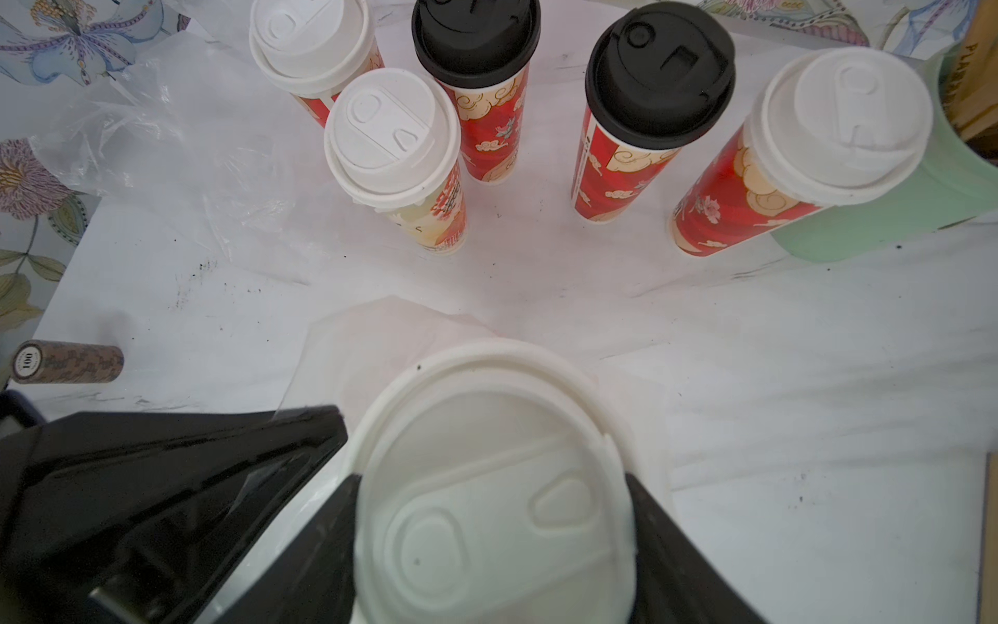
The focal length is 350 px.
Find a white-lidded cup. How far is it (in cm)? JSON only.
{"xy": [313, 46], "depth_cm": 23.2}
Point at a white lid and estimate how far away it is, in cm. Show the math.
Position in the image: (497, 514)
Opposite edges: (360, 481), (624, 481)
Size in pixels = 624 - 360 = 264 px
Physical size ≈ 6.6 cm
Distance from the camera = focal length · physical size / size in pixels = 350 · 6.6 / 264 = 8.8 cm
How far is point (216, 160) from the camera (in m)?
0.43
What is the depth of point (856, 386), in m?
0.33
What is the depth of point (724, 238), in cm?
29.9
